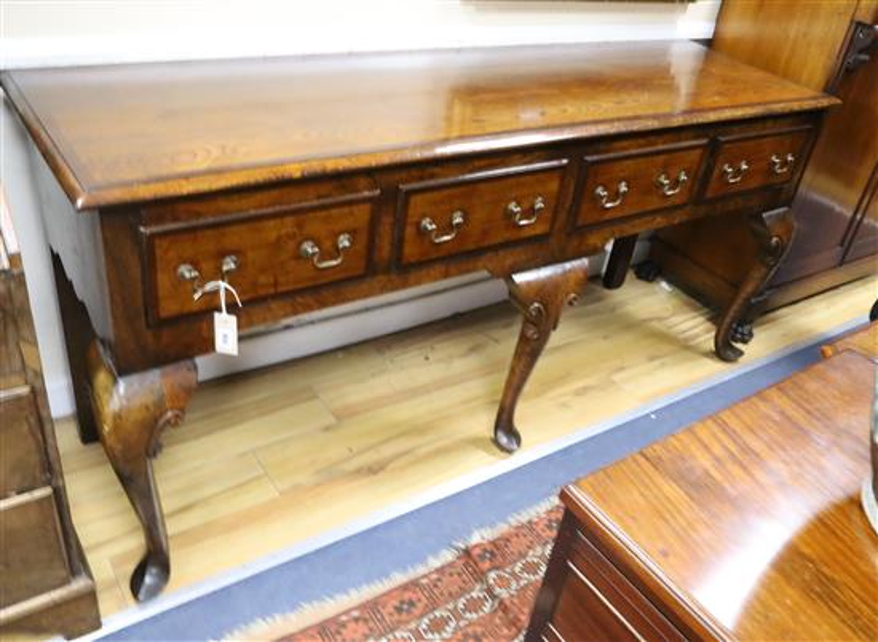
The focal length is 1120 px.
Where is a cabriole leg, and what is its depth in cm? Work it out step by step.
Location: (138, 446)
Edges: (96, 340), (154, 596)
Span in pixels = √((154 − 96)² + (596 − 340)²) = 262 px
Actual span ≈ 47.0 cm
Distance = focal length × actual span / span in pixels = 1120 × 47.0 / 262 = 200.9 cm
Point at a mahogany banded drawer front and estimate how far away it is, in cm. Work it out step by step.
Location: (257, 256)
Edges: (149, 277), (371, 233)
Span in pixels = √((371 − 149)² + (277 − 233)²) = 226 px
Actual span ≈ 39.9 cm
Distance = focal length × actual span / span in pixels = 1120 × 39.9 / 226 = 197.7 cm
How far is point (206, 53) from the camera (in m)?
2.357
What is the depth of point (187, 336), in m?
1.982
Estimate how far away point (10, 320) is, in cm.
178.3
